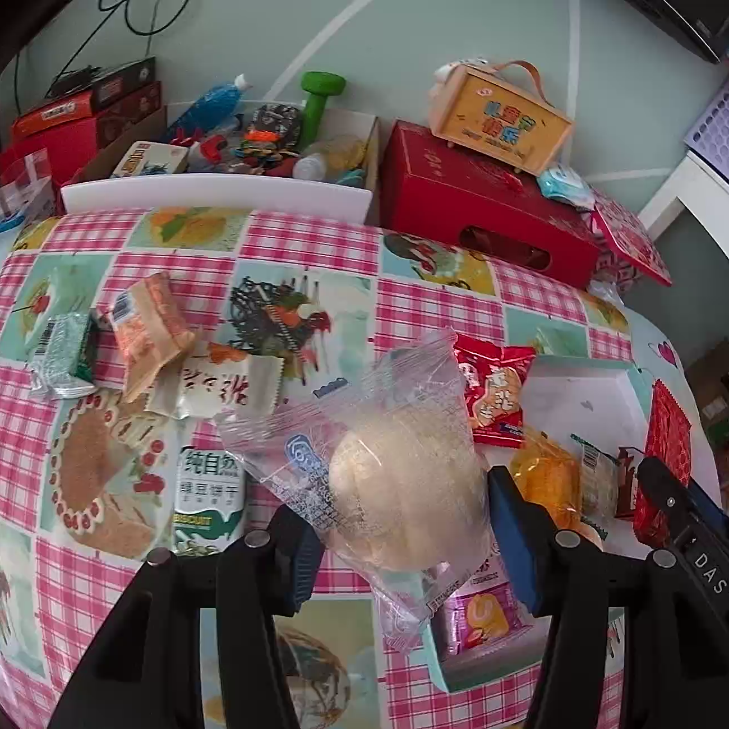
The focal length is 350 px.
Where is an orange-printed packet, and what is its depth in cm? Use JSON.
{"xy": [495, 373], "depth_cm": 23.2}
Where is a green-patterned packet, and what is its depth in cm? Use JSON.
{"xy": [208, 504], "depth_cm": 15.5}
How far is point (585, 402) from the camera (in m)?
0.313
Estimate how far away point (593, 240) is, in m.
0.457
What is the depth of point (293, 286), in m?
0.260
